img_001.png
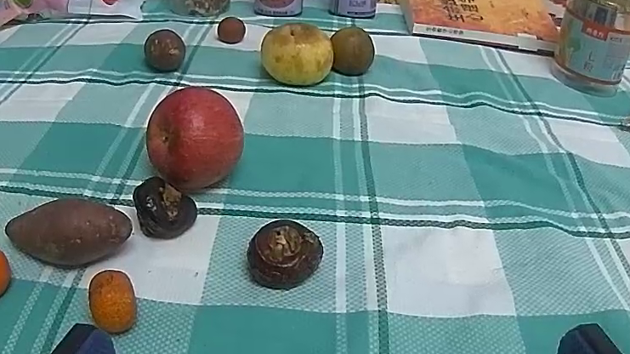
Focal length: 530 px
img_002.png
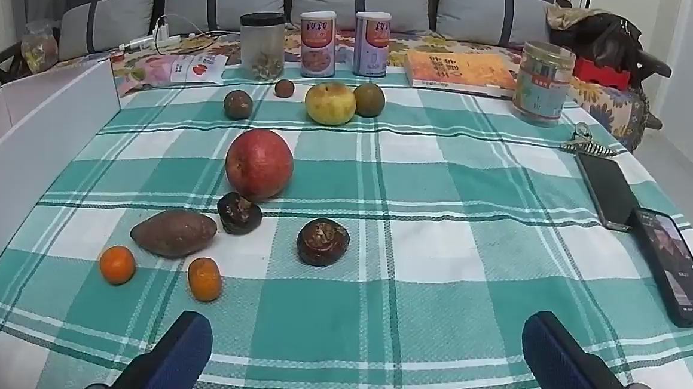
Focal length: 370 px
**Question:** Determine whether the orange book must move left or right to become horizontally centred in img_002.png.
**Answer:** left

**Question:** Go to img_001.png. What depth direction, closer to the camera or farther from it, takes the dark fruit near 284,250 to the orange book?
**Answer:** farther

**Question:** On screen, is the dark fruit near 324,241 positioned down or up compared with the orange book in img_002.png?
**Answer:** down

